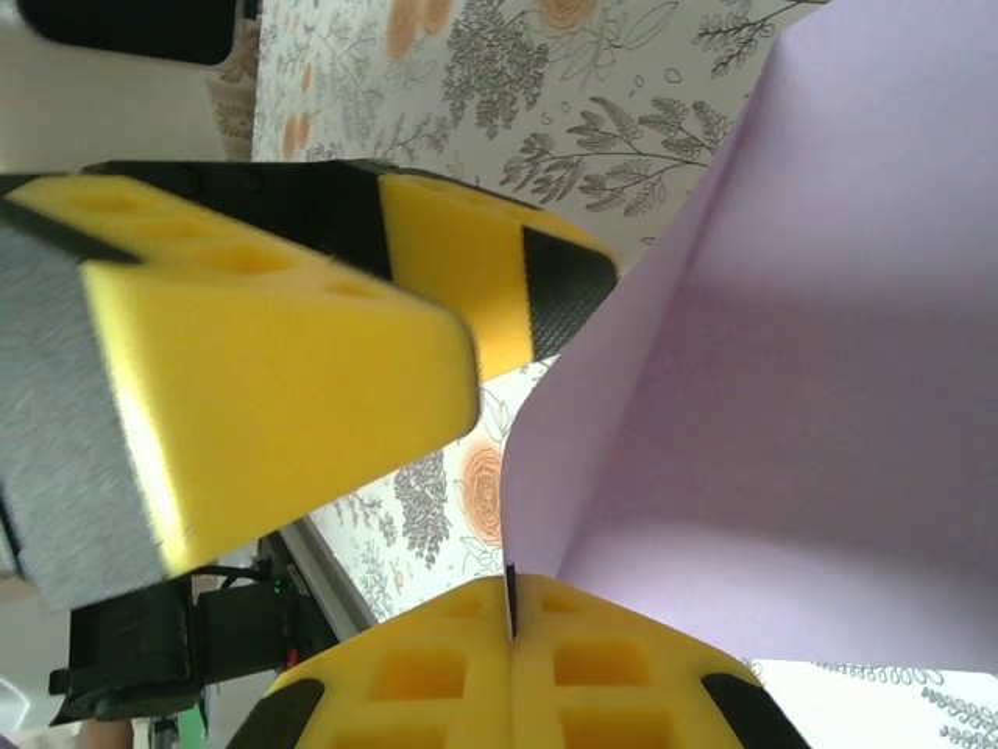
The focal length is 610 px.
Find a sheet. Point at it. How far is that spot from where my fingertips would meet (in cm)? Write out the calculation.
Where the fingertips would meet: pixel (511, 606), depth ≈ 9.3 cm
Sheet: pixel (780, 359), depth ≈ 13.5 cm
Forward = object depth - fingertip depth = 13.5 - 9.3 = 4.2 cm
Right of the fingertips ≈ 6.1 cm
Down from the fingertips ≈ -3.9 cm
Total distance = sqrt(forward^2 + right^2 + down^2) = sqrt(4.2^2 + 6.1^2 + (-3.9)^2) = 8.4 cm
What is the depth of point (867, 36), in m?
0.129
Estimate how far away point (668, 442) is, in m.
0.150
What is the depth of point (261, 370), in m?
0.064
